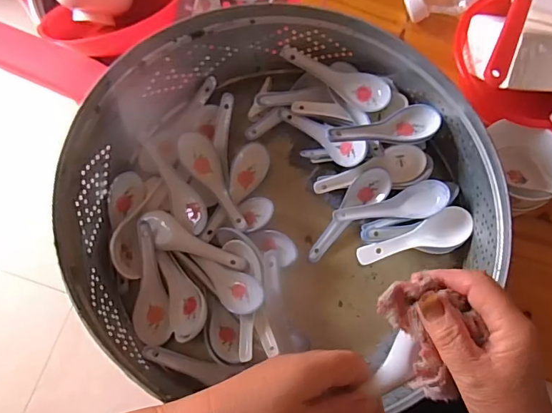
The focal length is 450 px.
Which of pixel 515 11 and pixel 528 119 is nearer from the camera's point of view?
pixel 515 11

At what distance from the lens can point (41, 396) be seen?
1012 millimetres

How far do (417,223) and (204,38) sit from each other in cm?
28.4

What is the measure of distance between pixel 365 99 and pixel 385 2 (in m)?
0.160

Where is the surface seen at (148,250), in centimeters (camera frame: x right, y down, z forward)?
(-12.7, 4.9, 49.3)

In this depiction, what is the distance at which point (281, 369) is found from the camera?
26.7cm

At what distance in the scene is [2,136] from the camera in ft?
5.653

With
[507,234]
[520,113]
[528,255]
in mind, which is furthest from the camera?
[528,255]

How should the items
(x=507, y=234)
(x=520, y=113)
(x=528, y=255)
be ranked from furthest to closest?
1. (x=528, y=255)
2. (x=520, y=113)
3. (x=507, y=234)

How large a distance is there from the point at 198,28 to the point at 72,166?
0.582 ft

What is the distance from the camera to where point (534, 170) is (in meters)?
0.463

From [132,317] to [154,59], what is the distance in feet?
0.839

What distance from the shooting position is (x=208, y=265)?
1.607 feet

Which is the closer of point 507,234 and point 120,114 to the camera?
point 507,234

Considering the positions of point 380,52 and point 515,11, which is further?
point 380,52

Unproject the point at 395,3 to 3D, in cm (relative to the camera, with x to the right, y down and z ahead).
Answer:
(15.3, -24.8, 58.5)

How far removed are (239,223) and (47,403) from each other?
77.3cm

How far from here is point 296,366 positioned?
268 millimetres

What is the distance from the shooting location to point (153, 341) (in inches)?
18.62

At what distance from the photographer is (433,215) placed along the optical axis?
0.471 meters

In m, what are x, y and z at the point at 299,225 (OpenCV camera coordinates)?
(0.032, 0.026, 0.549)

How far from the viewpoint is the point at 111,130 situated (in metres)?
0.498

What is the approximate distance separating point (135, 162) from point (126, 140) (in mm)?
29
